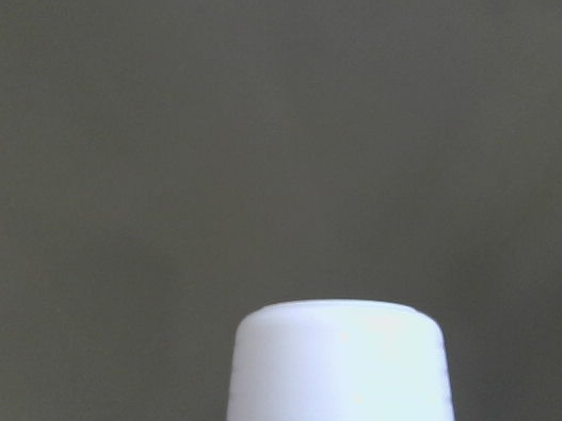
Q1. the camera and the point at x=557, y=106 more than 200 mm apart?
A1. Yes.

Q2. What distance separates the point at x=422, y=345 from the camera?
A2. I'd estimate 118 mm.

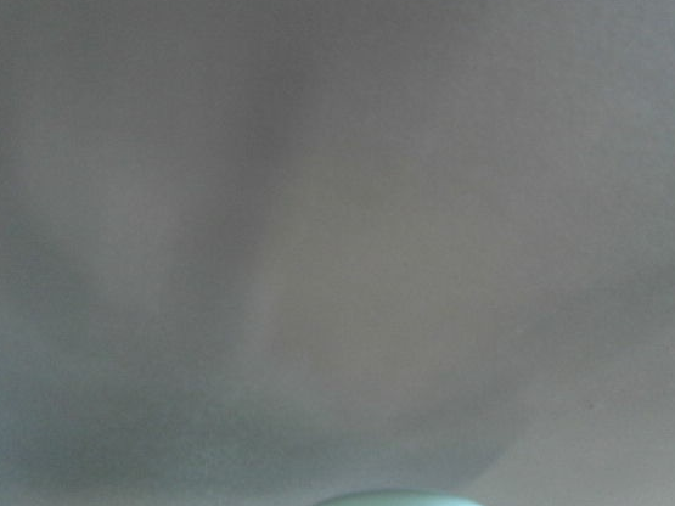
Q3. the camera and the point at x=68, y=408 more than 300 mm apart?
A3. No.

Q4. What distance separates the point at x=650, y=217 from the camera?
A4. I'd estimate 104 mm.

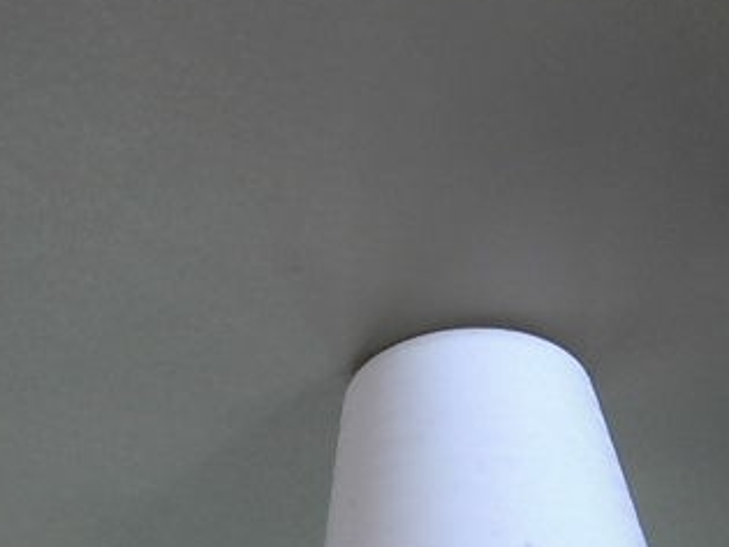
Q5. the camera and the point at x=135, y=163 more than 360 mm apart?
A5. No.

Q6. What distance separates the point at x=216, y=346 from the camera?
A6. I'd estimate 244 mm.

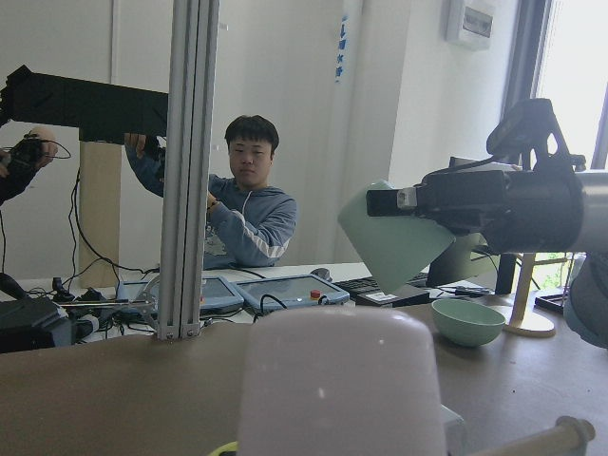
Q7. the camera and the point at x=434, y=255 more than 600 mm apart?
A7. No.

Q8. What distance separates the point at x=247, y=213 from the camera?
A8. I'd estimate 1666 mm.

